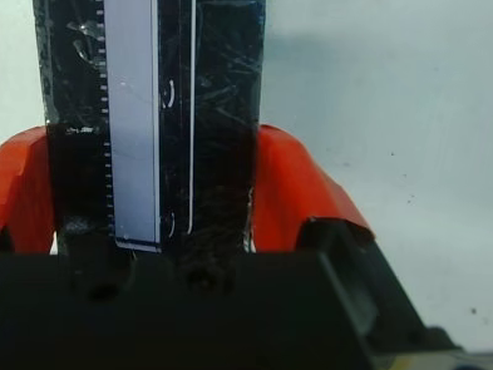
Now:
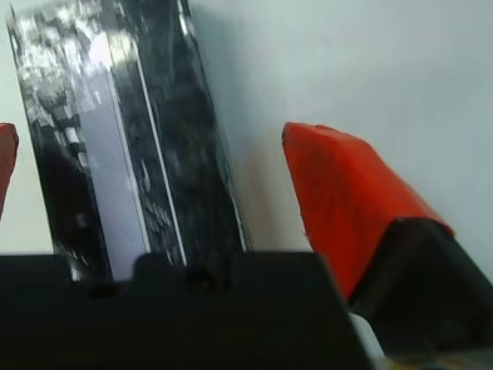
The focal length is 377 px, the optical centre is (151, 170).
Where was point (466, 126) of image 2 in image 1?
out of view
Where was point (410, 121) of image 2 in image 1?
out of view
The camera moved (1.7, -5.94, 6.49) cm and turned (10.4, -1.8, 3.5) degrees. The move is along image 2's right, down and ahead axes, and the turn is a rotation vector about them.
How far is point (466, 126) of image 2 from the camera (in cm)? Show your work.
Same point in image 1: out of view, so can't triangulate
Depth by eye ≈ 10.5 cm
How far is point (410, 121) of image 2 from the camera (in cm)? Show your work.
Same point in image 1: out of view, so can't triangulate
Depth by eye ≈ 10.9 cm
